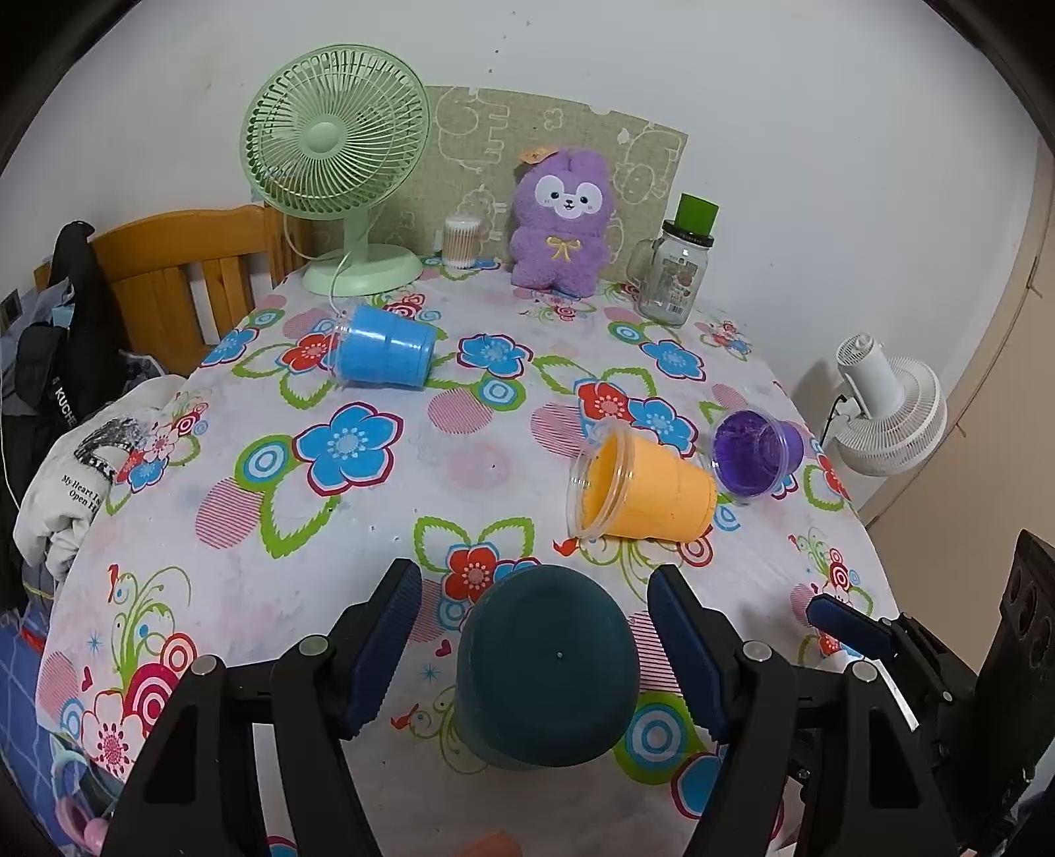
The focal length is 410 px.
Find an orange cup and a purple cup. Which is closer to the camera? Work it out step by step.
Orange cup: at (632, 486), depth ≈ 21.7 cm
Purple cup: at (756, 450), depth ≈ 31.8 cm
Comparison: 21.7 < 31.8
Closer: orange cup
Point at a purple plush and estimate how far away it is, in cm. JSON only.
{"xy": [562, 200], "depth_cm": 45.8}
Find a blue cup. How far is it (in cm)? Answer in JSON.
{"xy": [382, 346], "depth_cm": 29.5}
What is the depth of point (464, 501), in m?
0.27
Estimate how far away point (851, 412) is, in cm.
61.6
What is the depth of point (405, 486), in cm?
26.7
